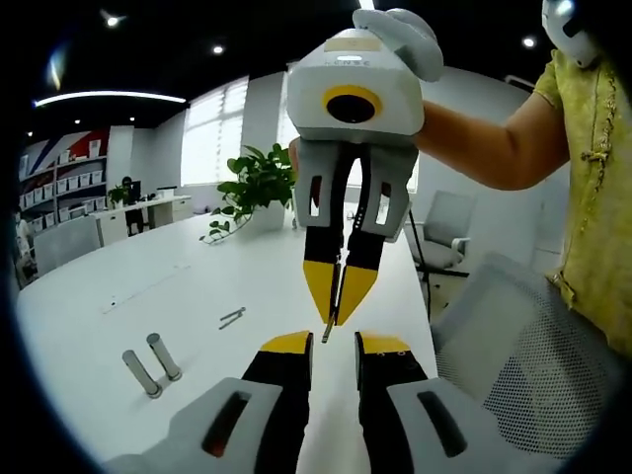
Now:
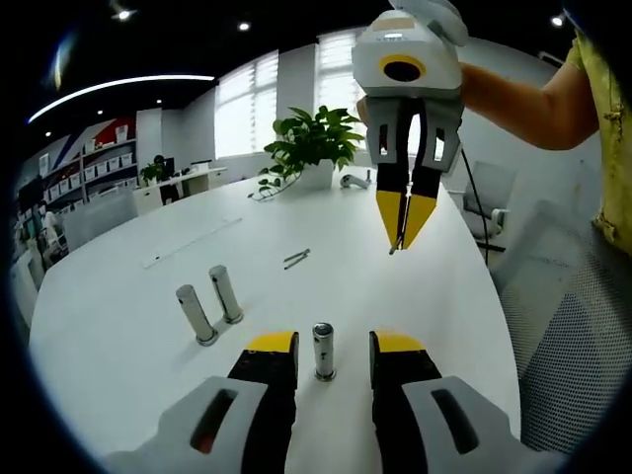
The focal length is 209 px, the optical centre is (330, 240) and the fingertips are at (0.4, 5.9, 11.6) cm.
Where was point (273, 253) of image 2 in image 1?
[214, 307]
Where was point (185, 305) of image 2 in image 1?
[130, 366]
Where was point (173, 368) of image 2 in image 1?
[127, 414]
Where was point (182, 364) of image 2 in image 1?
[135, 411]
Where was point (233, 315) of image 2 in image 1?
[172, 374]
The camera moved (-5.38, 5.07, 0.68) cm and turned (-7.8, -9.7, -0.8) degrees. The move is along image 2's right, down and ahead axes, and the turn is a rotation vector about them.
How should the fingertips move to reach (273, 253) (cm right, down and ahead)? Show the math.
In image 1: (214, 307)
Lens distortion: too large to triangulate
Depth ≈ 34.8 cm
Right of the camera ≈ -9.8 cm
Down from the camera ≈ 2.2 cm
Offset = (right, down, depth) - fingertips = (-9.8, 2.2, 34.8) - (0.4, 5.9, 11.6) = (-10.2, -3.7, 23.2) cm
Would closing now pinch that exact spot? no
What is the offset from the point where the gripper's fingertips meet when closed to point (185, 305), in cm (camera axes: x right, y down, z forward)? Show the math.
In image 1: (130, 366)
Lens distortion: too large to triangulate
Depth ≈ 14.6 cm
Right of the camera ≈ -12.9 cm
Down from the camera ≈ 5.8 cm
Offset = (right, down, depth) - fingertips = (-12.9, 5.8, 14.6) - (0.4, 5.9, 11.6) = (-13.3, -0.1, 3.0) cm
Would closing now pinch that exact spot? no
